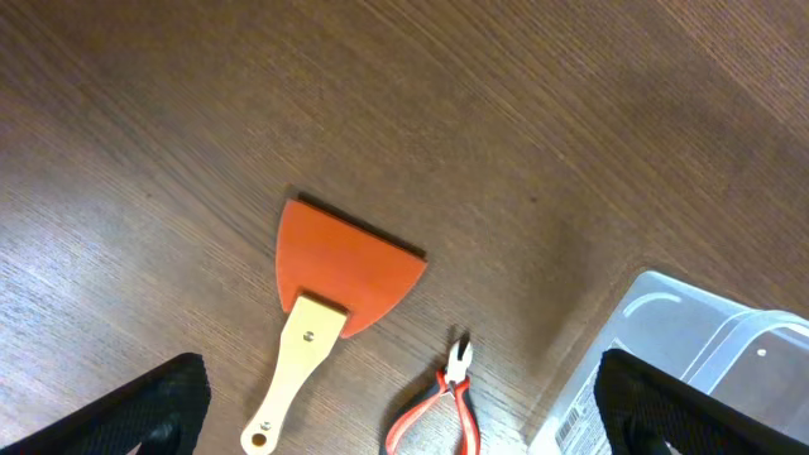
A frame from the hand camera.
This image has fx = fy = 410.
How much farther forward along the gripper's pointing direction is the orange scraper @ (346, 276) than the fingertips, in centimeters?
Still 15.5 centimeters.

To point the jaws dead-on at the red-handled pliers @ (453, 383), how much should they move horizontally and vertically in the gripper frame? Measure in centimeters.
The gripper should go 3.3 centimeters right and 15.0 centimeters down.

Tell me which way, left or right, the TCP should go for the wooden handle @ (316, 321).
Left.

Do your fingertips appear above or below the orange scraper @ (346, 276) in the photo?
The fingertips appear below the orange scraper @ (346, 276) in the photo.

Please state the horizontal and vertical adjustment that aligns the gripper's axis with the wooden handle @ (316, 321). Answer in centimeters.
The sideways and vertical offset from the gripper's axis to the wooden handle @ (316, 321) is 5.7 centimeters left and 9.9 centimeters down.

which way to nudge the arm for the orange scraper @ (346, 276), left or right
Should be left.

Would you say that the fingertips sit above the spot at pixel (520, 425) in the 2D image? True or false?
True.

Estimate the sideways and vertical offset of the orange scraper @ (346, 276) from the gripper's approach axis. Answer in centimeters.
To center the orange scraper @ (346, 276) on the tool axis, the gripper moves 3.8 centimeters left and 7.3 centimeters down.

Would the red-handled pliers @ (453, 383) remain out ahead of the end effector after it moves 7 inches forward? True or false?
False

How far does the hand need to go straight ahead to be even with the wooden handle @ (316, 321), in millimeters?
Estimated 141 millimeters.

